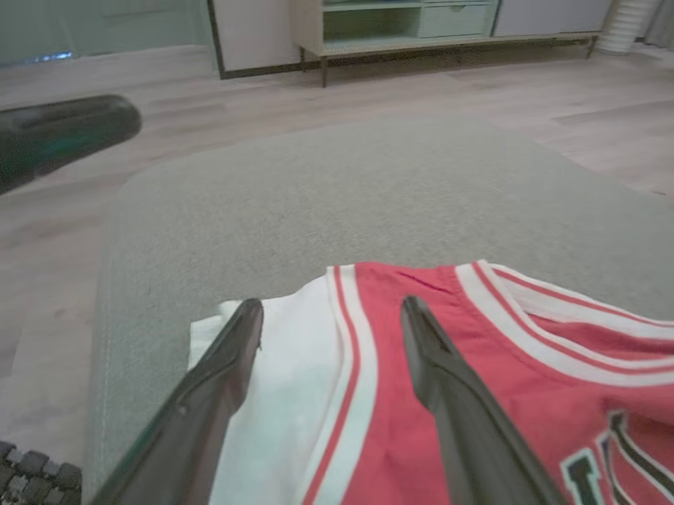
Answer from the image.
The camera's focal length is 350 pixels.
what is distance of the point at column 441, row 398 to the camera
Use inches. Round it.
approximately 3 in
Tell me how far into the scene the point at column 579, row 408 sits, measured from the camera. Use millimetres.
approximately 131 mm
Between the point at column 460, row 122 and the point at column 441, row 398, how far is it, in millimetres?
approximately 469 mm
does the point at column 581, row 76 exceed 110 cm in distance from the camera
yes
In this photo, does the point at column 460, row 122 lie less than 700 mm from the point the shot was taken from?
yes
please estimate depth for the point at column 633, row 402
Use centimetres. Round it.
approximately 13 cm
